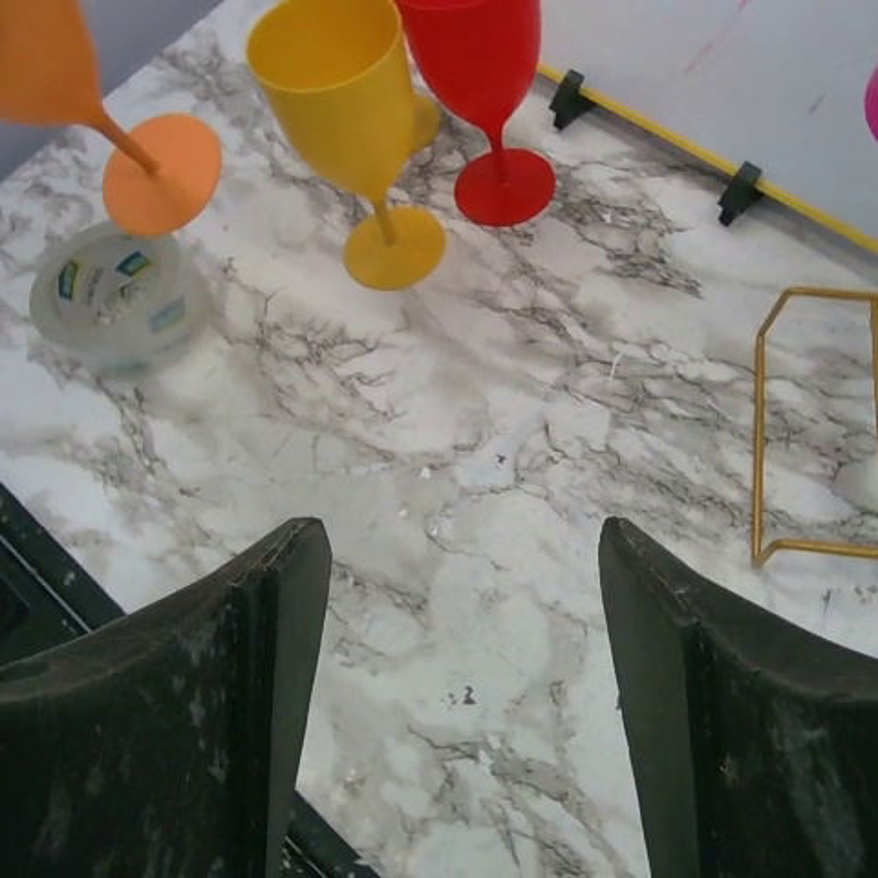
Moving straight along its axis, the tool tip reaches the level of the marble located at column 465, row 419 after 22.1 cm.
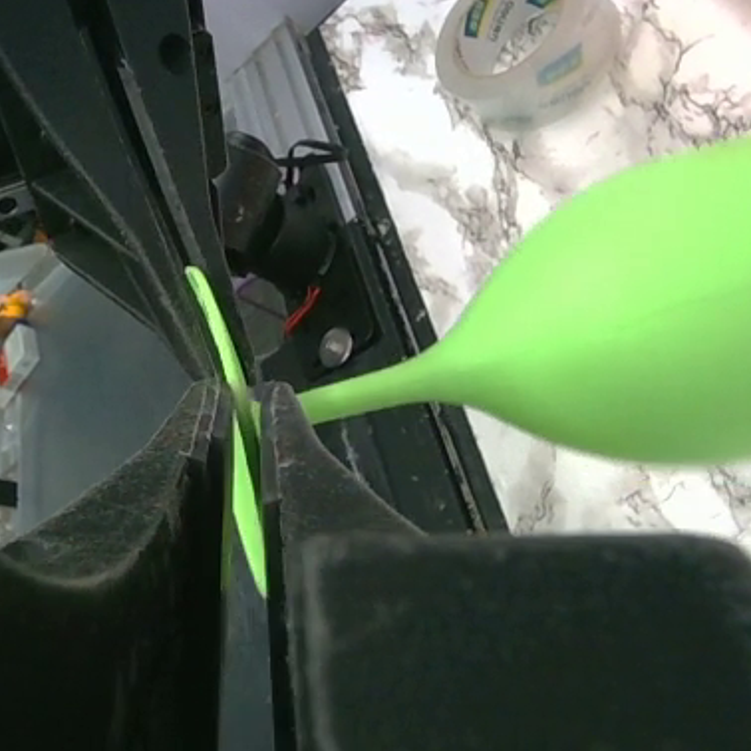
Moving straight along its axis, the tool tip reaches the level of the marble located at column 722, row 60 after 29.0 cm.
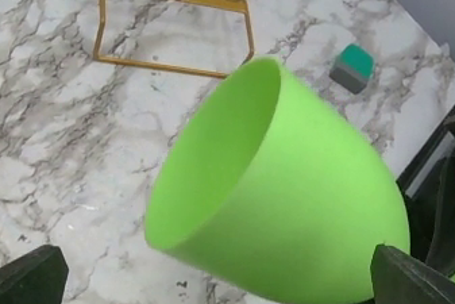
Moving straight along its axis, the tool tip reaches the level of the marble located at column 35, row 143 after 24.2 cm.
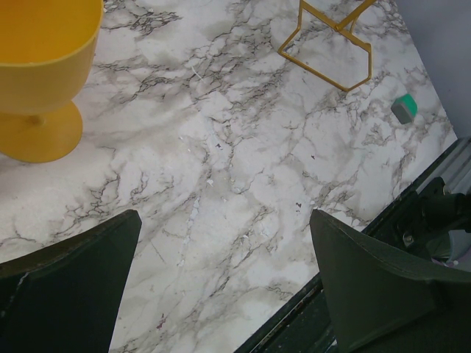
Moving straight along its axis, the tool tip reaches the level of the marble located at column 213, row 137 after 18.2 cm.
